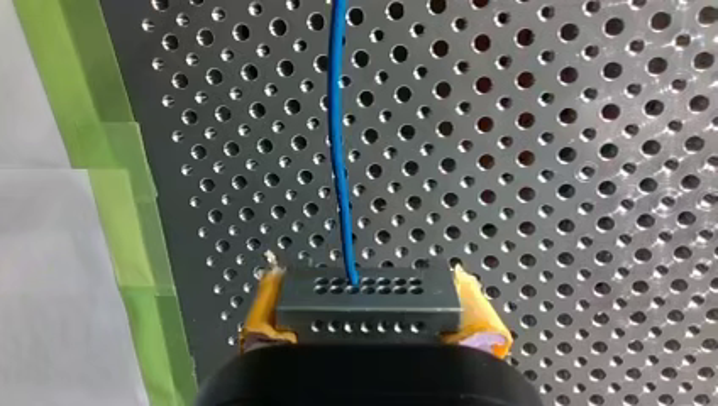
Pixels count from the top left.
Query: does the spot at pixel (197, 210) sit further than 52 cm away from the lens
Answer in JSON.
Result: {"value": false}
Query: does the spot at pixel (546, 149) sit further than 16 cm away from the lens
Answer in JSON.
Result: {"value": true}
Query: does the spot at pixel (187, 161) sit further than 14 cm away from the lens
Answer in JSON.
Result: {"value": true}
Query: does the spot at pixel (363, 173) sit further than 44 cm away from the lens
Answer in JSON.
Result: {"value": false}
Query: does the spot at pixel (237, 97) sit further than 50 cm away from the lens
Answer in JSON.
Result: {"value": false}
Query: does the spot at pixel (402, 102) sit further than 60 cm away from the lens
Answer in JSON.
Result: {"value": false}
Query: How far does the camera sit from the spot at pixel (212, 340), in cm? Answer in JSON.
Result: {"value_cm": 35}
